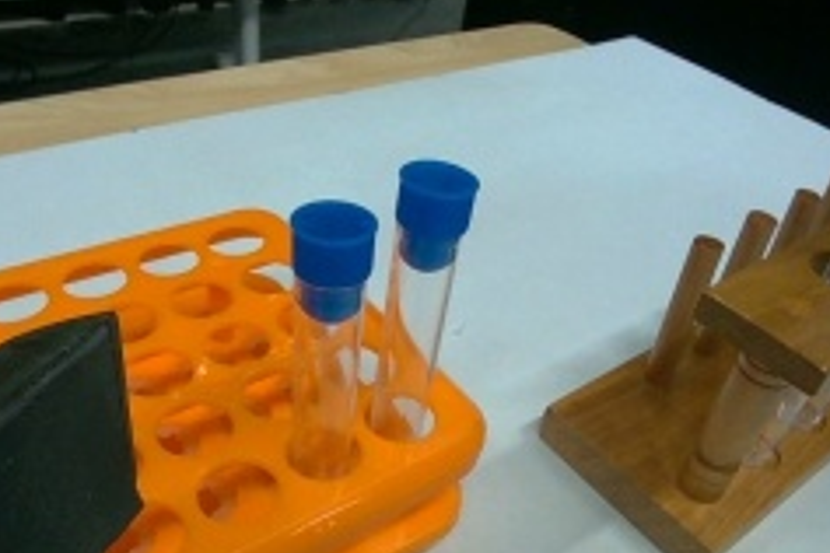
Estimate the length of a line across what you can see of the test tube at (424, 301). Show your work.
Actual size ≈ 1.3 cm
Edges: (388, 297), (447, 304)
Size in pixels = √((447 − 388)² + (304 − 297)²) = 59 px
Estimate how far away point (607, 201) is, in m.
0.396
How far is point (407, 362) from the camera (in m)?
0.178
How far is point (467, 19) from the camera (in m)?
1.578
